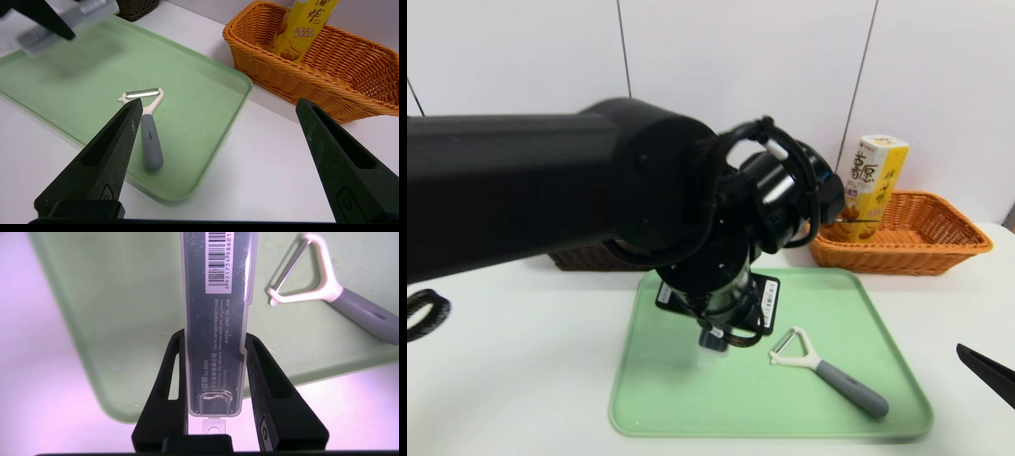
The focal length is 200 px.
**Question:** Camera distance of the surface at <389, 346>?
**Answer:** 210 millimeters

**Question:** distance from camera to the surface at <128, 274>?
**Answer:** 198 millimeters

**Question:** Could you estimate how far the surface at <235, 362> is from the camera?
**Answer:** 143 millimeters

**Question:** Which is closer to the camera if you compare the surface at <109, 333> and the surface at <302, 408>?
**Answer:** the surface at <302, 408>

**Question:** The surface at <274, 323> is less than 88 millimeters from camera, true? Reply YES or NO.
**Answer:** NO

